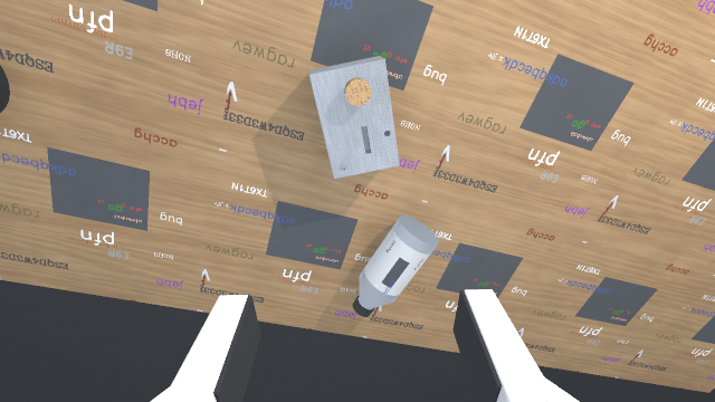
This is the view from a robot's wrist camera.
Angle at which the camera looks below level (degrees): 63
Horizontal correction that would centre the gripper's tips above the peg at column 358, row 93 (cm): 3.9
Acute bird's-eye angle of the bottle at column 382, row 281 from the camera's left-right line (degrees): 61
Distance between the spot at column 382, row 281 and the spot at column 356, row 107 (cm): 22.2
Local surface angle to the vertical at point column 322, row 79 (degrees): 89
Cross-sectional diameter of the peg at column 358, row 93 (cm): 2.6
